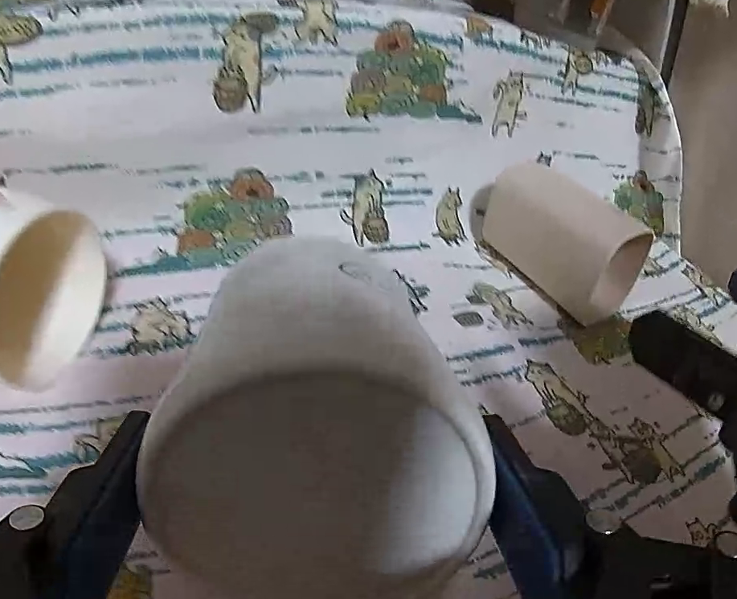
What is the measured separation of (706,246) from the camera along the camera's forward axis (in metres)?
0.395

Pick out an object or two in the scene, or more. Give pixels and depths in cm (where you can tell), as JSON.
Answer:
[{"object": "white cup", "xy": [314, 433], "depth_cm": 8.2}, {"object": "pink-and-white cup", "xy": [6, 284]}]

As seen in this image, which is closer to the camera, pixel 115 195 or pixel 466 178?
pixel 115 195

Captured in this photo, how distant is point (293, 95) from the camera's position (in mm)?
259

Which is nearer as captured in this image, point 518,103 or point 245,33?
point 245,33

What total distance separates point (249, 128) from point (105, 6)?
0.350 feet

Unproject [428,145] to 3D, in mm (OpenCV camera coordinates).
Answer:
(43, -105, 327)

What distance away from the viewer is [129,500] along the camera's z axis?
0.084 meters

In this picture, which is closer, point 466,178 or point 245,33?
point 245,33

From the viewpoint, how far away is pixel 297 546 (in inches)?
3.38

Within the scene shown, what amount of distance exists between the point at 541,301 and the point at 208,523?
279 millimetres

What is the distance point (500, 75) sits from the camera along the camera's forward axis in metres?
0.314

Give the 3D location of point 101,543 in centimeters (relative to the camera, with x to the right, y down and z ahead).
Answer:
(-4.6, 4.5, 7.1)

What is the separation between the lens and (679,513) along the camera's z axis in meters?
0.193

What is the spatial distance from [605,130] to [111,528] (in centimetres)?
46.1

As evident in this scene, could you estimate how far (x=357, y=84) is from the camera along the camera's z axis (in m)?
0.272

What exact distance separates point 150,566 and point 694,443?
0.280 meters

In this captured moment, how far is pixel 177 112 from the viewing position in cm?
23.4
